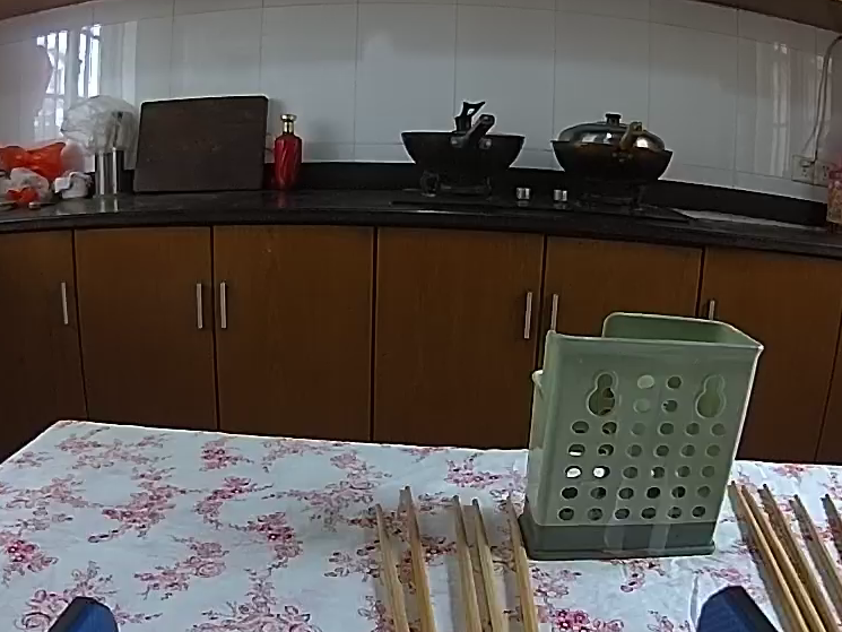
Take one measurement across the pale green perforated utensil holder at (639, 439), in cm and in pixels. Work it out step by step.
Physical span: about 15.2 cm
Edges: (633, 556), (652, 315)
Span in the image = sqrt((652 - 633)^2 + (556 - 315)^2) = 242 px
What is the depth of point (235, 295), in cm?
153.8
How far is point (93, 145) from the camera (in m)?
1.89
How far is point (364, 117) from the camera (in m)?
1.92
